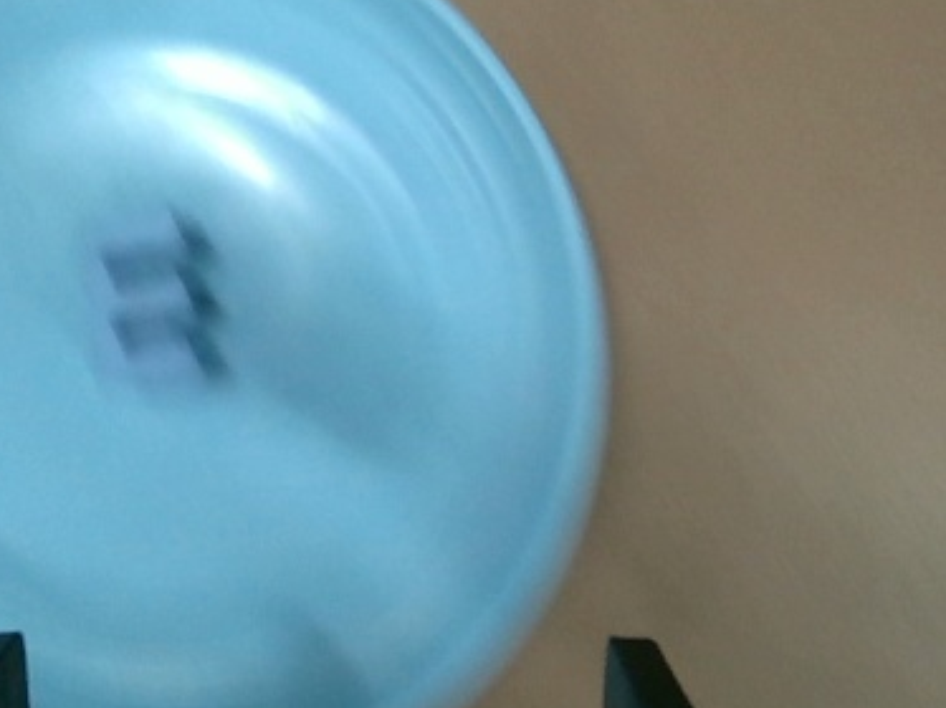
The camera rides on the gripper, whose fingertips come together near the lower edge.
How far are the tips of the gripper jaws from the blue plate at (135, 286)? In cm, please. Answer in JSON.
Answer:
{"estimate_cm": 9.4}
